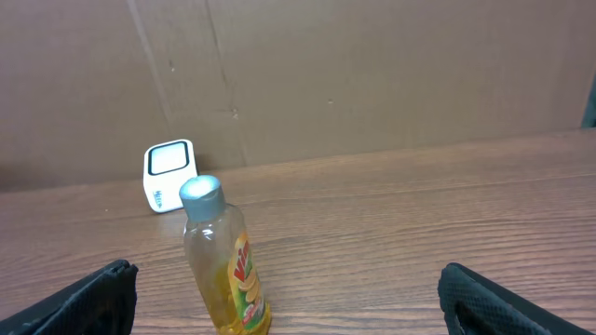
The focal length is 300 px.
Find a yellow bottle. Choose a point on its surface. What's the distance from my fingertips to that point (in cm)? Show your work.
Where the fingertips would meet: at (294, 277), depth ≈ 9.5 cm
Yellow bottle: at (218, 250), depth ≈ 23.0 cm
Ahead = object depth − fingertip depth = 23.0 − 9.5 = 13.5 cm
Right of the fingertips ≈ -5.9 cm
Down from the fingertips ≈ 3.0 cm
Distance = √(ahead² + right² + down²) = √(13.5² + (-5.9)² + 3.0²) = 15.0 cm
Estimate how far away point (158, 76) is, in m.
0.595
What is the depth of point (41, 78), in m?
0.617
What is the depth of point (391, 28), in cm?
52.7
